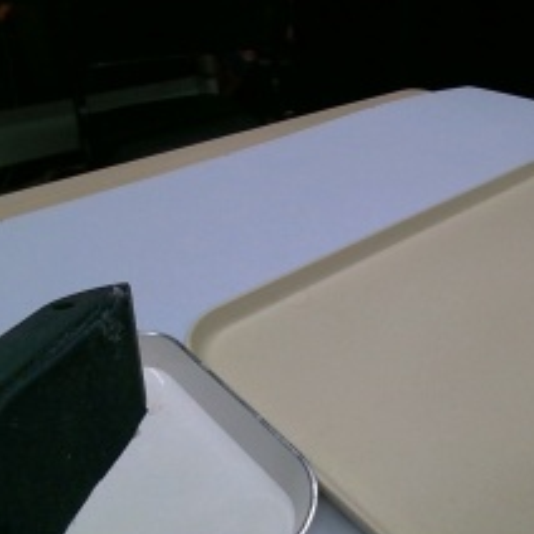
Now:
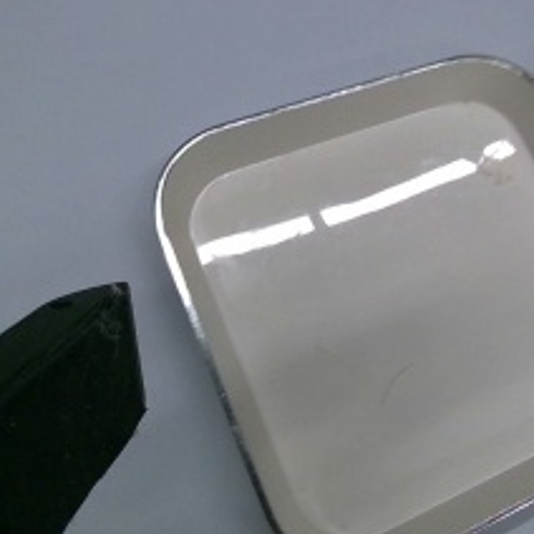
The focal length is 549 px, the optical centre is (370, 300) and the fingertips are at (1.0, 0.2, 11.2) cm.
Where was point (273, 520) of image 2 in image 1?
out of view
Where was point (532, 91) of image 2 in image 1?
[173, 346]
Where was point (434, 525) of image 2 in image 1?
out of view
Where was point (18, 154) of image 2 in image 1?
out of view
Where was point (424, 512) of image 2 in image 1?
out of view
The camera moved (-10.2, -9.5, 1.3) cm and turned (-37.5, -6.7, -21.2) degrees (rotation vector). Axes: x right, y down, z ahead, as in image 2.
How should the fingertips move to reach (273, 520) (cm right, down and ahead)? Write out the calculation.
Match in image 1: out of view, so can't triangulate
Depth by eye ≈ 15.6 cm
Right of the camera = (x - centre x) * depth / focal length = (273 - 370) * 15.6 / 549 = -2.8 cm
Down from the camera = (y - centre y) * depth / focal length = (520 - 300) * 15.6 / 549 = 6.3 cm
From the fingertips = (right, down, depth) - fingertips = (-2.8, 6.3, 15.6) - (1.0, 0.2, 11.2) = (-3.8, 6.1, 4.4) cm
Would the fingertips close on that exact spot? no
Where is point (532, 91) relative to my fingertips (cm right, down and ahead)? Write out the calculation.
Match in image 1: (173, 346)
Lens distortion: small
Without the rotation = (173, 346) rotated by (37.5, 6.7, 21.2) degrees = (280, -123)
Disparity in x = 280 - 532 = -252 px
Pixels from centre = 280 - 370 = -90 px
Depth = (focal length * move right - pixels from centre * move ahead) / disparity = (549 * (-10.2) - (-90) * 1.3) / (-252) = (-5599.8 - (-117)) / (-252) = -5482.8 / (-252) = 21.8 cm
Right of the camera = (x - centre x) * depth / focal length = (532 - 370) * 21.8 / 549 = 6.4 cm
Down from the camera = (y - centre y) * depth / focal length = (91 - 300) * 21.8 / 549 = -8.3 cm
From the fingertips = (right, down, depth) - fingertips = (6.4, -8.3, 21.8) - (1.0, 0.2, 11.2) = (5.4, -8.5, 10.6) cm
Would the fingertips close on that exact spot? no
